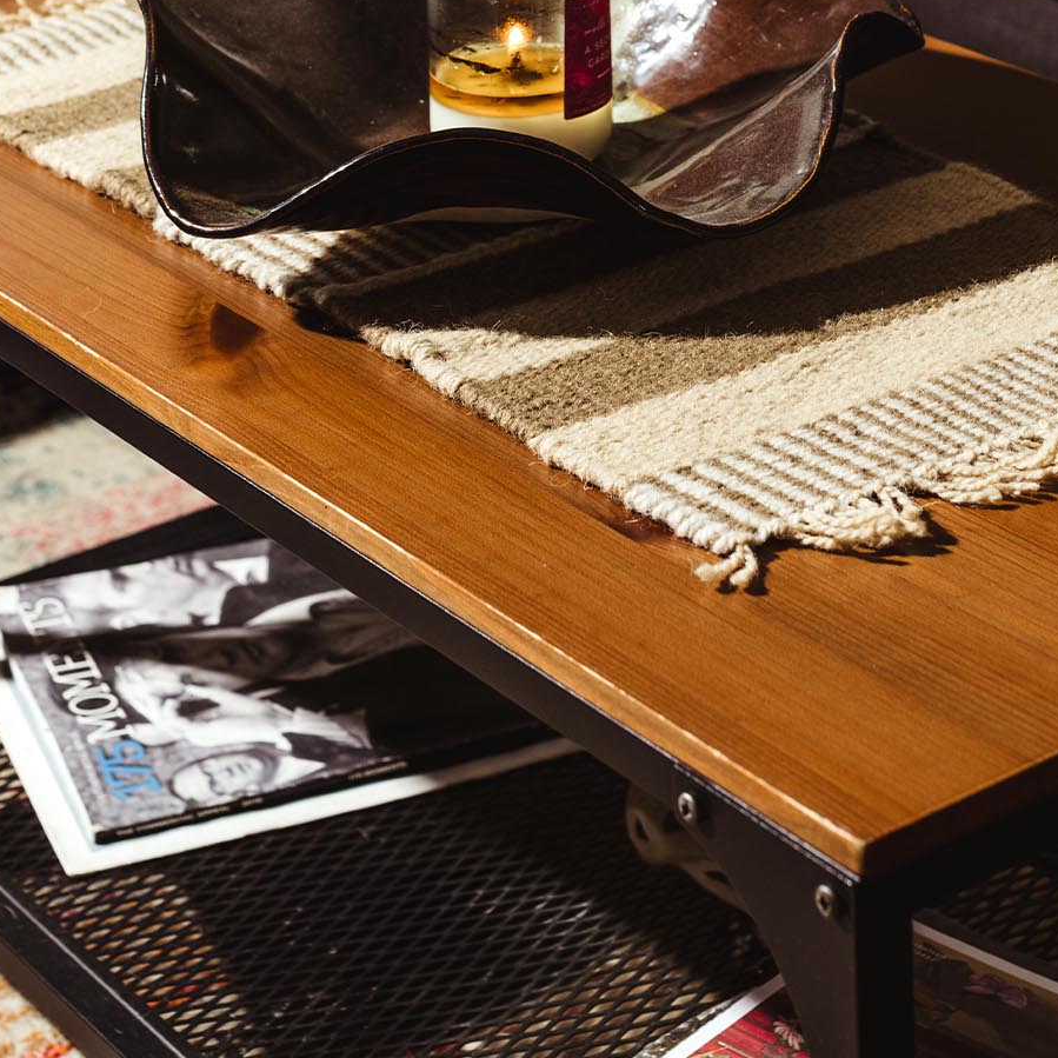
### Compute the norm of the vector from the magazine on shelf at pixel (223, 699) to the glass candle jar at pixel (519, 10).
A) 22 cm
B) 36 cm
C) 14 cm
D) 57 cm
B

